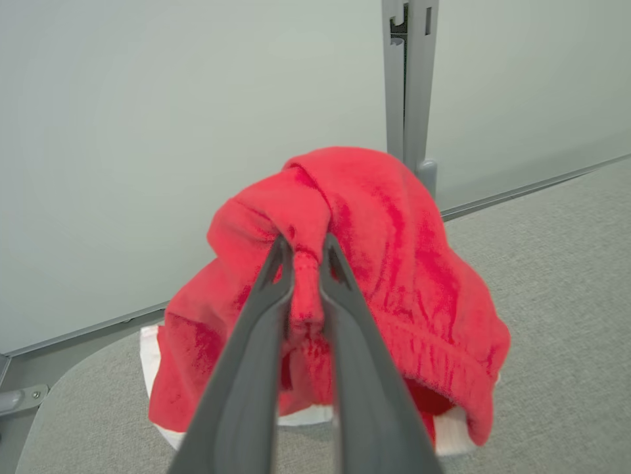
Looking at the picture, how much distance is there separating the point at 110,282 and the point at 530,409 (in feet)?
2.283

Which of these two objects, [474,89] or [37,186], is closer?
[37,186]

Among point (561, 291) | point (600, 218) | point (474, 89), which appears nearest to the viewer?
point (561, 291)

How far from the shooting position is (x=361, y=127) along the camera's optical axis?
0.519m

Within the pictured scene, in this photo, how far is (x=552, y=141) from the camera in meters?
0.645

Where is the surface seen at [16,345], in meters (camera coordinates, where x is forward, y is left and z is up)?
(0.697, 0.708, -0.258)

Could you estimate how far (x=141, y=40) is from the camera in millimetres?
357

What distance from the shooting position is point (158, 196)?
51.5cm

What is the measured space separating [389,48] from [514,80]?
0.792 feet

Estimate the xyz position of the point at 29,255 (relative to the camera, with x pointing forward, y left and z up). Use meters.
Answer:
(0.531, 0.513, -0.035)

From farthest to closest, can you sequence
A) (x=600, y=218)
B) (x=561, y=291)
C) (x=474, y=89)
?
(x=474, y=89) > (x=600, y=218) > (x=561, y=291)

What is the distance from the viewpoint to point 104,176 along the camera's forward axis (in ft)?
1.527

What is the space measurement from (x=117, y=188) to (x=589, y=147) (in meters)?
0.923

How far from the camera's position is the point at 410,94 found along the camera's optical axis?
0.504m

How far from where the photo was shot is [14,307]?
0.611m

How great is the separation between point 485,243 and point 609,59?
50.4 centimetres

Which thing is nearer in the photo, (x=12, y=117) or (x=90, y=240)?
(x=12, y=117)

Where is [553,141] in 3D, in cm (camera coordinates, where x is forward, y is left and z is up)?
(65.1, -47.7, 19.1)

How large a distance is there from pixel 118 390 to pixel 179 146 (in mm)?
331

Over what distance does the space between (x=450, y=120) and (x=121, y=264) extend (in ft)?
2.184

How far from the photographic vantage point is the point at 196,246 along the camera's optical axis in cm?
61.6

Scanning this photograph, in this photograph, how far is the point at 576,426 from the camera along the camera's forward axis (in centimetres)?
21.4

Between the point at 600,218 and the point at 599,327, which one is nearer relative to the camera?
the point at 599,327
